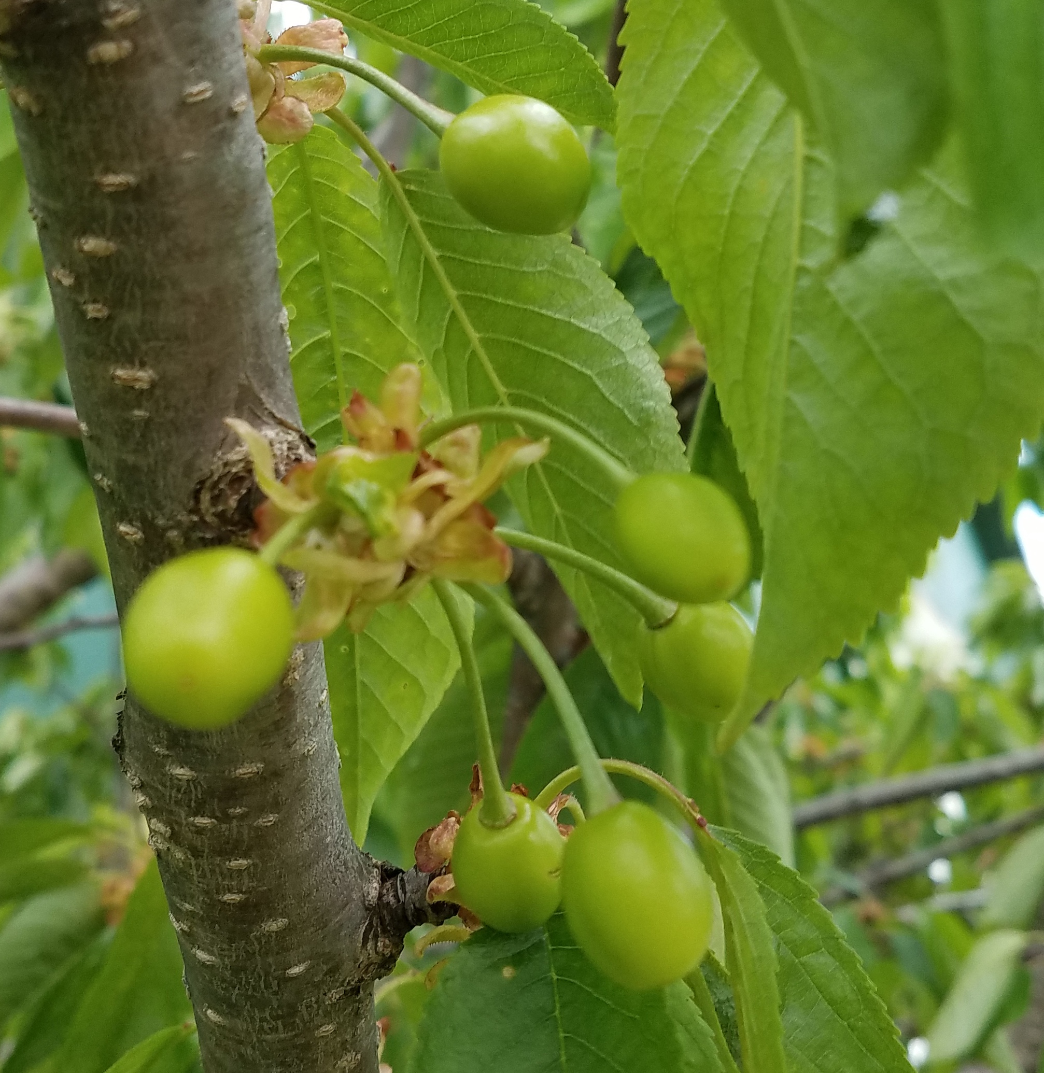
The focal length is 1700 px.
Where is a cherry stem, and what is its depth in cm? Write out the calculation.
Position in the image: (481, 717)
Opposite edges: (444, 581), (502, 826)
Size in the image = √((502 - 444)² + (826 - 581)²) = 252 px
Real size ≈ 2.0 cm
Distance = focal length × real size / size in the image = 1700 × 2.0 / 252 = 13.5 cm
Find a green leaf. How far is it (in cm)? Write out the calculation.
Position in the image: (545, 369)
Opposite edges: (438, 176), (639, 704)
Size in the image = √((639 - 438)² + (704 - 176)²) = 565 px
Real size ≈ 5.3 cm
Distance = focal length × real size / size in the image = 1700 × 5.3 / 565 = 15.9 cm
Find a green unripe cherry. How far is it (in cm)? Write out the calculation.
Position in the image: (635, 896)
Opposite edges: (605, 810), (665, 984)
Size in the image = √((665 - 605)² + (984 - 810)²) = 184 px
Real size ≈ 1.3 cm
Distance = focal length × real size / size in the image = 1700 × 1.3 / 184 = 12.0 cm
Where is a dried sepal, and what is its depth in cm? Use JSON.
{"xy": [312, 40], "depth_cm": 15.3}
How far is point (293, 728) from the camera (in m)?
0.136
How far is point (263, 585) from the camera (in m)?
0.109
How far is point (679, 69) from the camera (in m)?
0.127
